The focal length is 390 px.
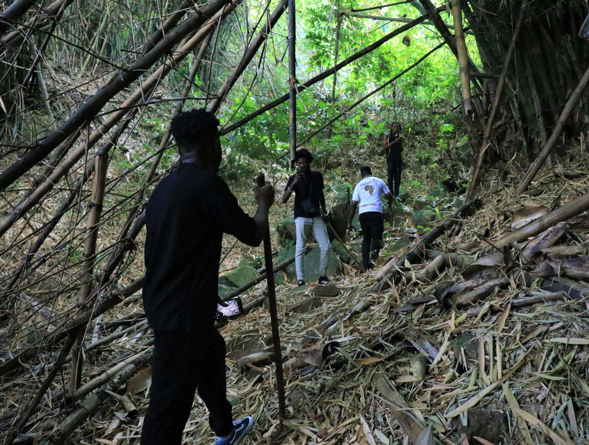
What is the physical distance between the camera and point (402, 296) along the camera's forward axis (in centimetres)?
287

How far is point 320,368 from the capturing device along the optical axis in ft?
8.36

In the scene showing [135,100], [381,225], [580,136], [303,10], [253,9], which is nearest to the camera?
[135,100]

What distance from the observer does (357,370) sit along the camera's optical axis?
92.7 inches

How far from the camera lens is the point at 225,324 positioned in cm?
418

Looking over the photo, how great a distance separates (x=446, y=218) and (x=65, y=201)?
3.26 meters

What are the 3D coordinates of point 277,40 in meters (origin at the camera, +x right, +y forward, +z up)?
(-0.31, 7.00, 3.28)

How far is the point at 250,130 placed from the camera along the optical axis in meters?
7.83

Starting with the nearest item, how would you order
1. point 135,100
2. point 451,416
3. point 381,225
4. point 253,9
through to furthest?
point 451,416
point 135,100
point 253,9
point 381,225

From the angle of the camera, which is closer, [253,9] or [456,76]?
[253,9]

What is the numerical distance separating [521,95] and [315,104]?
20.7 ft

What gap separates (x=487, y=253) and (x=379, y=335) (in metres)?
1.01

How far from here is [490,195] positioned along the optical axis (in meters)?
3.64

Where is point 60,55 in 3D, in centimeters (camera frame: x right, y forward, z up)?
(-275, 455, 196)

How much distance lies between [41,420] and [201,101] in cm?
604

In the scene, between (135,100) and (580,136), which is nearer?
(135,100)

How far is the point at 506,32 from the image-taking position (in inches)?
140

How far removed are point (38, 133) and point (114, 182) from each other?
934 mm

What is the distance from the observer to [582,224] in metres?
2.47

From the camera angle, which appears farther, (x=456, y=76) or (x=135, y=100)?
(x=456, y=76)

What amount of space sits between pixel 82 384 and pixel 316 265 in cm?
339

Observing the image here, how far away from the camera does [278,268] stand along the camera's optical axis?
16.4ft

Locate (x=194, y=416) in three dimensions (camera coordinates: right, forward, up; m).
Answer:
(-0.68, 2.65, -1.33)
